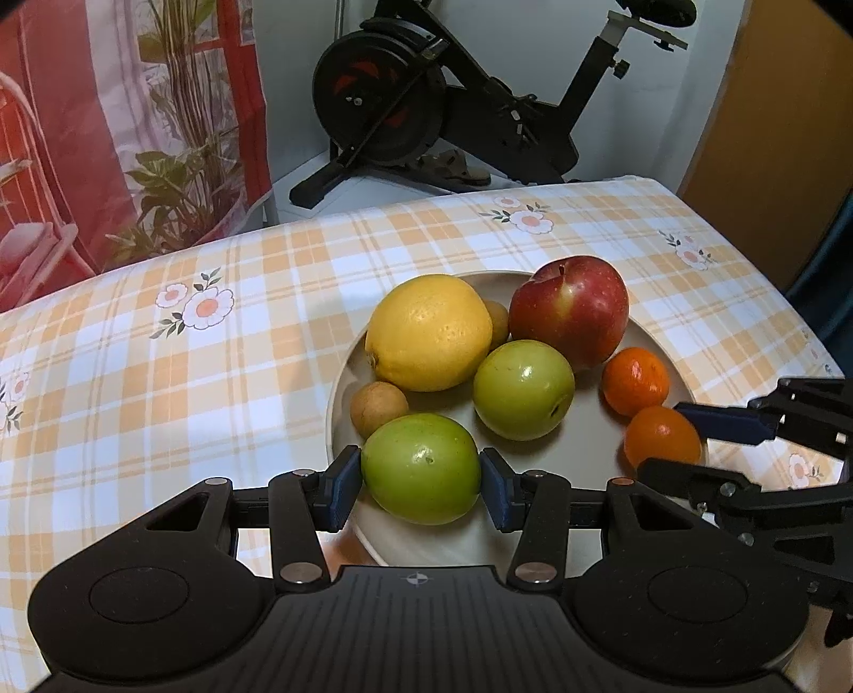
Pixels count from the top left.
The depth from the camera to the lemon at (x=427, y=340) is 6.8 in.
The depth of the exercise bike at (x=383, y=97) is 38.5 in.
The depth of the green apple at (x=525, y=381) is 6.5 in.
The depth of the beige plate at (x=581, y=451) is 7.5 in.
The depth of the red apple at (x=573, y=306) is 7.0 in.
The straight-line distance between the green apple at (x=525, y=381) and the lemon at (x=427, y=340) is 1.8 in.
